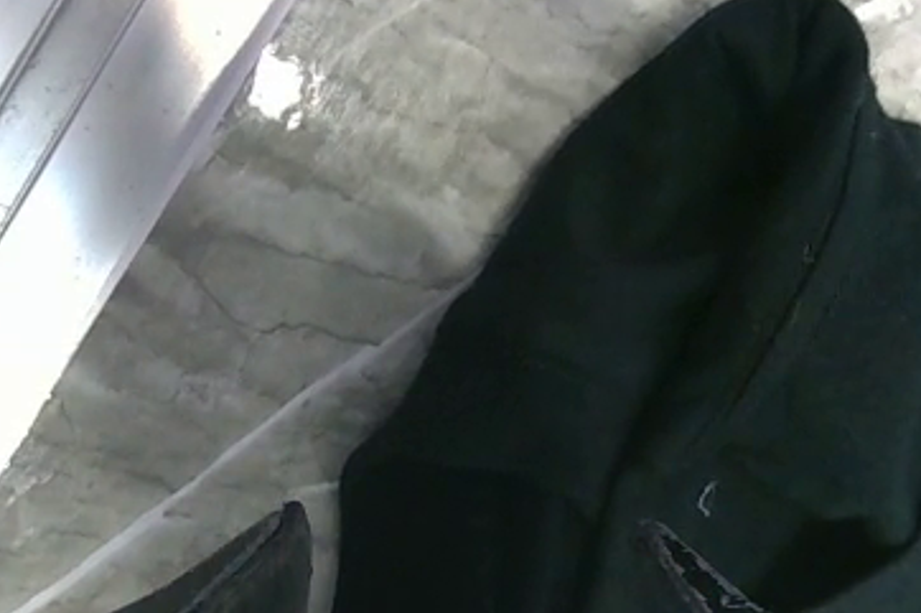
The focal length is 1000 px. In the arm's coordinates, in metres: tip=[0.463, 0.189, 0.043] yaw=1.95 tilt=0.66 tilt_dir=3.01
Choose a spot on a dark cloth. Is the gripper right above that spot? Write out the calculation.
Dark cloth: pixel (759, 326)
Going straight down, the gripper lands at: (432, 495)
Gap right in the picture ≈ 0.050 m
Gap up in the picture ≈ 0.028 m
Picture right, in the arm's axes = (cos(yaw), sin(yaw)) = (cos(1.95), sin(1.95)) = (-0.370, 0.929)
Picture up, in the arm's axes = (-sin(yaw), cos(yaw)) = (-0.929, -0.370)
Move = gap right × picture right + gap up × picture up = 0.050 × (-0.370, 0.929) + 0.028 × (-0.929, -0.370) = (-0.045, 0.036) m
Goal = tip + move = (0.463, 0.189) + (-0.045, 0.036) = (0.418, 0.225) m
Length of the move = √((-0.045)² + 0.036²) = 0.058 m
Lined up (within 0.02 m)? 0.058 ≥ 0.02, so no
